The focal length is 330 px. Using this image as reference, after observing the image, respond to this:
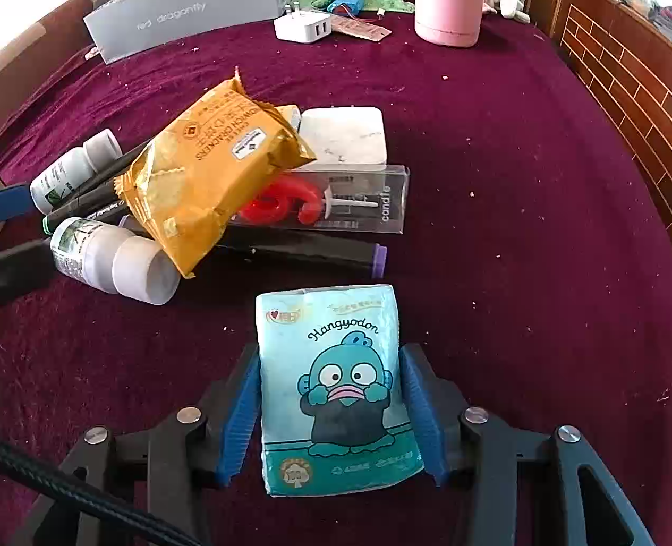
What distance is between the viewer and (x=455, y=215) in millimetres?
156

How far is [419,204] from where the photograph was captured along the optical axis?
161 mm

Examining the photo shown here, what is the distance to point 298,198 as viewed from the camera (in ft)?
0.487

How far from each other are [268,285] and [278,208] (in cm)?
3.6

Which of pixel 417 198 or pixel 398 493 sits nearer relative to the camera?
pixel 398 493

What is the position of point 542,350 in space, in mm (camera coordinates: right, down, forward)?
(91, 34, 120)

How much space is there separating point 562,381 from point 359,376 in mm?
93

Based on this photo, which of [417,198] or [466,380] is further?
[417,198]

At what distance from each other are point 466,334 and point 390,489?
0.070 m

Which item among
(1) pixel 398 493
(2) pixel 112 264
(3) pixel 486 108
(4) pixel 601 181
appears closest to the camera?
(1) pixel 398 493

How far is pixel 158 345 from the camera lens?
13.4 cm

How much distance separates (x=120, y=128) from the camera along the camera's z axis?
22.7 cm

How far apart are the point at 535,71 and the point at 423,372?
0.302 meters

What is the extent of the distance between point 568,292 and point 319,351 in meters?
0.123

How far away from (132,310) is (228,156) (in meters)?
0.094

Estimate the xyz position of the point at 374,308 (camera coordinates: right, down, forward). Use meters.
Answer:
(0.014, 0.012, 0.115)

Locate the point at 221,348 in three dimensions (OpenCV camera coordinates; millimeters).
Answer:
(-49, 33, 132)

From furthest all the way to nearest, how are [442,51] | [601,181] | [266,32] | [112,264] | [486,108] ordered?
[266,32] > [442,51] > [486,108] > [601,181] > [112,264]

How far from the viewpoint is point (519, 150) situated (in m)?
0.177

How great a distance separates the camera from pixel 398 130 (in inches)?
7.44

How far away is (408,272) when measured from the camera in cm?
14.4

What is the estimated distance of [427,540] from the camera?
90 mm

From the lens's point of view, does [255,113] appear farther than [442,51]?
No
